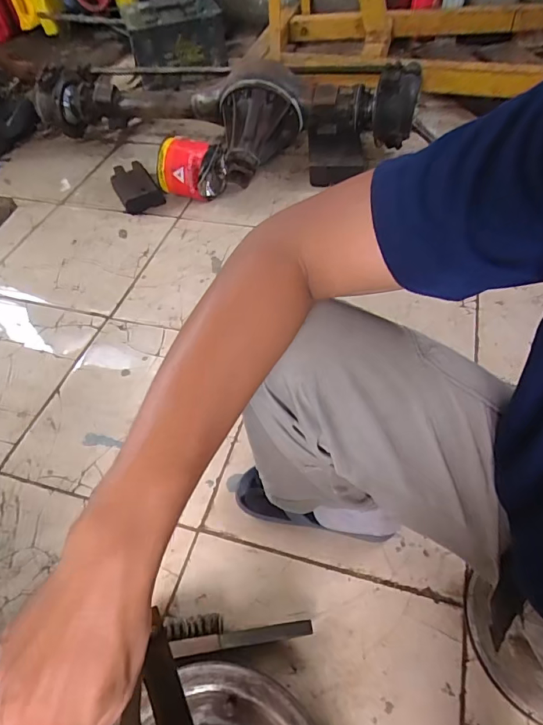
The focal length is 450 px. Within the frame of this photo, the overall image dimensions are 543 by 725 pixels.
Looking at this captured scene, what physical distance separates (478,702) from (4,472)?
2.736ft

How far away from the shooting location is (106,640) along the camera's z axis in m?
0.24

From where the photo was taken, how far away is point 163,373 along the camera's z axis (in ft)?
0.94

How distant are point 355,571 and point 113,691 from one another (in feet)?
1.65

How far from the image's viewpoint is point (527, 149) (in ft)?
0.75

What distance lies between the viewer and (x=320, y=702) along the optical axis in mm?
578

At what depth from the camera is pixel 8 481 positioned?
2.700 feet

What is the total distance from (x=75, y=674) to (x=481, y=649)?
56.9cm

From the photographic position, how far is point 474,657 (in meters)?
0.59

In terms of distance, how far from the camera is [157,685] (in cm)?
38.8

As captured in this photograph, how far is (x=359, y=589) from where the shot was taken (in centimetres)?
65.5

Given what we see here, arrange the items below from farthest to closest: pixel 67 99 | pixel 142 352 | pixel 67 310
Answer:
pixel 67 99 > pixel 67 310 > pixel 142 352

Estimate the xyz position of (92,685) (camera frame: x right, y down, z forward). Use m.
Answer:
(-0.093, 0.167, 0.233)

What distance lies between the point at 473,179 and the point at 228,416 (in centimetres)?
19.8

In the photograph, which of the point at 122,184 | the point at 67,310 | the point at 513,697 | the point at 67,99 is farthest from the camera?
the point at 67,99

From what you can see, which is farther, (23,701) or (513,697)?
(513,697)

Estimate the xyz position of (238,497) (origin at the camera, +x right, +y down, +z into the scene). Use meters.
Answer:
(-0.055, 0.222, 0.742)

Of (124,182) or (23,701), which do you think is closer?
(23,701)

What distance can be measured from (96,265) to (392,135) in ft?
2.95

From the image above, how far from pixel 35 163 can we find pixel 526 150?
1.82 m

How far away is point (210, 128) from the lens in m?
1.59

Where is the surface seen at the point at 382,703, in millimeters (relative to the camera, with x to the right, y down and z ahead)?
(140, 431, 570)

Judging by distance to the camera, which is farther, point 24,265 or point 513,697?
point 24,265
